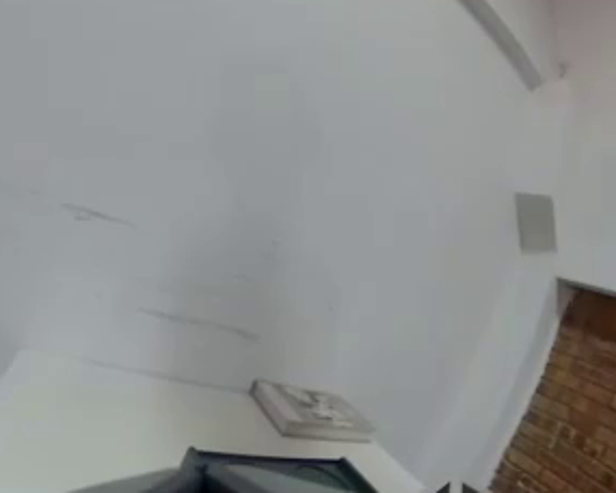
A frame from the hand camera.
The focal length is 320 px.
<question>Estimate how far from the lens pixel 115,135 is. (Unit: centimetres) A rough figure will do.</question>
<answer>50 cm</answer>
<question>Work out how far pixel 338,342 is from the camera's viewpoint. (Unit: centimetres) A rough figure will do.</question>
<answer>81 cm</answer>
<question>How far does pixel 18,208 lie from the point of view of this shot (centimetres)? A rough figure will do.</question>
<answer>41 cm</answer>
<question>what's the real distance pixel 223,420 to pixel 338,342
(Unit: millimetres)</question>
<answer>371 mm</answer>
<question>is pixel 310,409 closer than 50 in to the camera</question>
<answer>yes</answer>
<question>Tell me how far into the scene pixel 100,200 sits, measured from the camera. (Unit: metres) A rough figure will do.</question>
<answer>0.49 m</answer>
